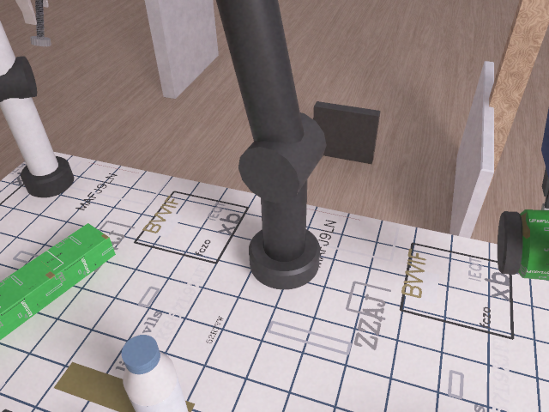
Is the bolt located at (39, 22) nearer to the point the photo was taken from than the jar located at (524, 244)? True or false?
False.

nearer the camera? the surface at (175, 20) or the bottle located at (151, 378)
The bottle located at (151, 378).

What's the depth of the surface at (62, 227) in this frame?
About 70.4 centimeters.

